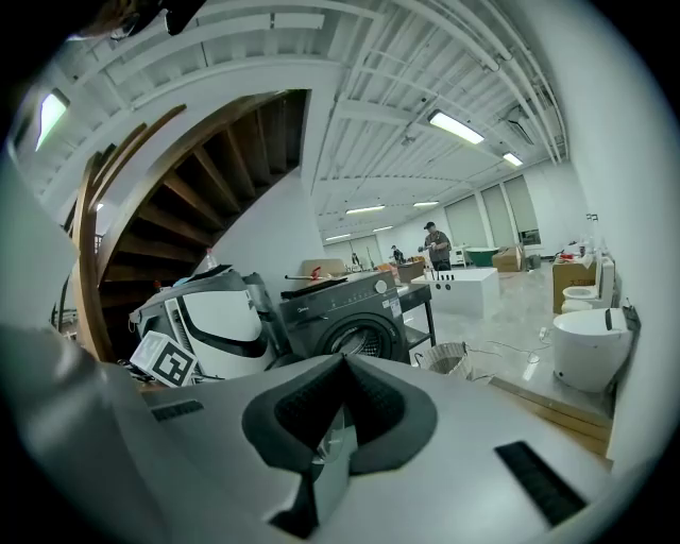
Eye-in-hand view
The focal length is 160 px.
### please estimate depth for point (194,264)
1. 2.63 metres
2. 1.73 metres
2.

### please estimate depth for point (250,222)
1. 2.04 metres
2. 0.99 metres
1.

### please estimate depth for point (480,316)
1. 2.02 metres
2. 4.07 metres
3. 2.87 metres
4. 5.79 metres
1.

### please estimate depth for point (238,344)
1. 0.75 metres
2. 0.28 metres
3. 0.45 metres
1.

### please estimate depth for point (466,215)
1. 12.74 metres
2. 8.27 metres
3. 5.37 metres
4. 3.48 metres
3.

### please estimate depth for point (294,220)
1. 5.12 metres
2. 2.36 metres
2.

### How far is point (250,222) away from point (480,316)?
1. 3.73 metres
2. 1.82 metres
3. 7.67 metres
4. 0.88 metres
1.

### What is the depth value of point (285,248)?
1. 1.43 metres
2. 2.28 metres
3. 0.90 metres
2.

